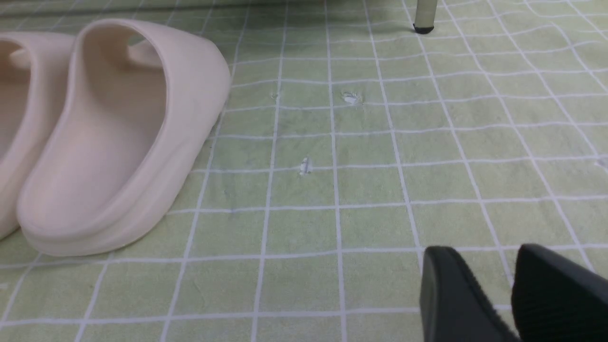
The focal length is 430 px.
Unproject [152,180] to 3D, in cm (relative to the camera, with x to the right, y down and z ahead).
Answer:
(-10.9, 0.1, 29.3)

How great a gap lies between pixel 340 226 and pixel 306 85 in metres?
0.190

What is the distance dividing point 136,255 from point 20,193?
91 mm

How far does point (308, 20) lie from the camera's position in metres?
0.544

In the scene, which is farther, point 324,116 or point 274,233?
point 324,116

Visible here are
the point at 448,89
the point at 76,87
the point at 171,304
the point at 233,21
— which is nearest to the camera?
the point at 171,304

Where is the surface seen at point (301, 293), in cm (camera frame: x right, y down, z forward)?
(-0.7, 7.0, 26.2)

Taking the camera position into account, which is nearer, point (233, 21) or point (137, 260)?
point (137, 260)

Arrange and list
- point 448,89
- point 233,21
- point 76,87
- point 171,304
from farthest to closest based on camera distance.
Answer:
point 233,21
point 448,89
point 76,87
point 171,304

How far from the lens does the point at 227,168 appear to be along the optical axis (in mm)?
356

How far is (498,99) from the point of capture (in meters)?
0.385

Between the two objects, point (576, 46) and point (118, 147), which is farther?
point (576, 46)

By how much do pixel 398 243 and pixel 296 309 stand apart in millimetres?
79

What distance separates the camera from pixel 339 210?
308 mm

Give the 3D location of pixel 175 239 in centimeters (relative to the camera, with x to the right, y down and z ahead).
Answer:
(-9.8, 4.3, 30.8)

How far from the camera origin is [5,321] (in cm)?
27.6

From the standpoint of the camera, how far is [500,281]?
25.5 centimetres

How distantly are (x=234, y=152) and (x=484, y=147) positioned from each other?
20.5 cm

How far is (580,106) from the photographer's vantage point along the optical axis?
1.203 ft

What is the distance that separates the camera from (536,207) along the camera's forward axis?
11.51 inches

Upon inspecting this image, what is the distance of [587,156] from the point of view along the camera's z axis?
32.3cm

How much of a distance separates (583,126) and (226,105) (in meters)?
0.313

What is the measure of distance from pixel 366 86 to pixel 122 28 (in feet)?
0.715
